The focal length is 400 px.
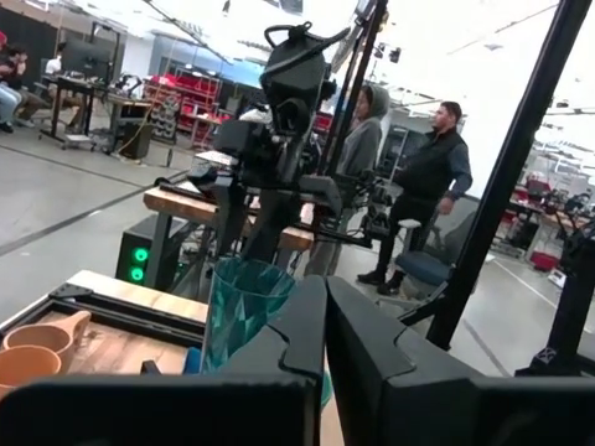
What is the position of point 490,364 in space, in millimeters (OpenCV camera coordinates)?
(1349, 994, 2796)

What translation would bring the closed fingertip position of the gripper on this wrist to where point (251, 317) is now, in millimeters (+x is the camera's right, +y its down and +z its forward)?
(-54, 71, 275)

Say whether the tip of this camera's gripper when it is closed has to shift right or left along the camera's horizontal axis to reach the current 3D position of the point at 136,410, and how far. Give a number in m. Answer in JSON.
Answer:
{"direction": "left", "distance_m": 0.023}

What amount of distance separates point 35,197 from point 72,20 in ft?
9.263

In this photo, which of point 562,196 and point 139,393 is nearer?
point 139,393

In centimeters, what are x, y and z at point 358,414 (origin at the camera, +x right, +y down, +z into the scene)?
(1.1, 3.5, 7.2)

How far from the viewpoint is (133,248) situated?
217.4 centimetres

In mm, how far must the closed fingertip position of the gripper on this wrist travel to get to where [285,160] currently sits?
395

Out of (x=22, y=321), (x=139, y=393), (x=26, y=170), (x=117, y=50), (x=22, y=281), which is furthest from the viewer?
(x=117, y=50)

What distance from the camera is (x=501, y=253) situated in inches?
214.32

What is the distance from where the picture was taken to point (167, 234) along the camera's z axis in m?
1.956

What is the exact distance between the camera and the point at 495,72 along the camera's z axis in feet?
13.925

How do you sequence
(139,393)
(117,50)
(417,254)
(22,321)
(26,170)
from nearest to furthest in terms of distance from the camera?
1. (139,393)
2. (22,321)
3. (417,254)
4. (26,170)
5. (117,50)

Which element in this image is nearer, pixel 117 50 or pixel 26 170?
pixel 26 170

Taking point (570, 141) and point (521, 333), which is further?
point (570, 141)

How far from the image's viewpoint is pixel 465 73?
440.2 cm

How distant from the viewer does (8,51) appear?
4.624 meters

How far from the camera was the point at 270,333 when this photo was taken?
0.235 ft

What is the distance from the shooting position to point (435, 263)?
3086 mm

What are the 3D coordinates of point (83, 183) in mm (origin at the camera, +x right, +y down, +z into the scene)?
(-2318, -423, 4310)

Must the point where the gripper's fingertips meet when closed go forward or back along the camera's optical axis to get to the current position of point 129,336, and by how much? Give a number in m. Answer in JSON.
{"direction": "forward", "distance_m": 0.644}

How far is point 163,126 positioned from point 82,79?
44.06 inches

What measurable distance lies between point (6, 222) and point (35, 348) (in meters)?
3.082

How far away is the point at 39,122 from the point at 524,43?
6152 mm

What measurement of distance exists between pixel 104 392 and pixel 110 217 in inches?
157.23

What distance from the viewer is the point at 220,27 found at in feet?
16.145

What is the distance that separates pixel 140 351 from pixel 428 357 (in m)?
0.755
